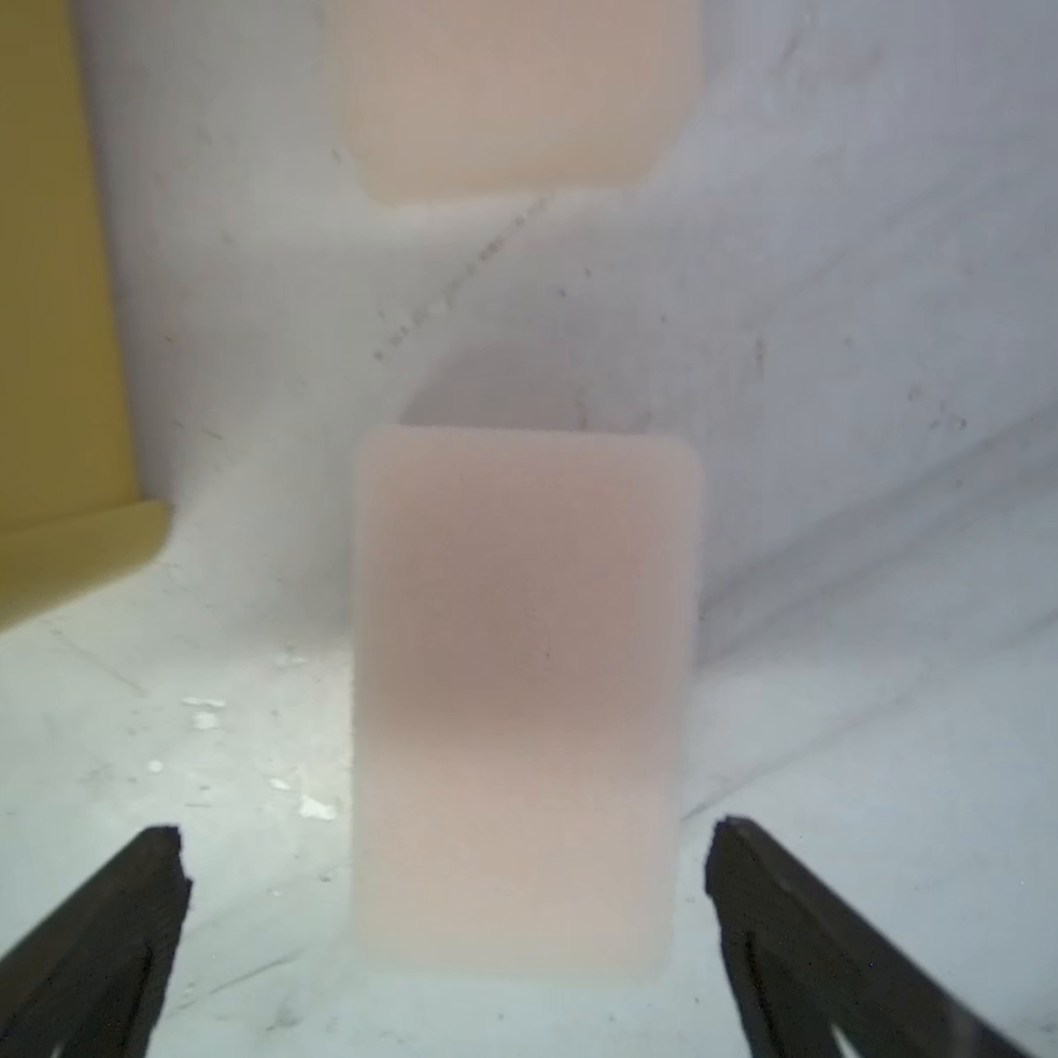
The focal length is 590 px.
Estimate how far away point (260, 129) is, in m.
0.14
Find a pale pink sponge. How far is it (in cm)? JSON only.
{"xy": [490, 93], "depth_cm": 13.8}
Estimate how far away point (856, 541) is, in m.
0.14
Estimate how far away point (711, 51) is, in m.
0.14
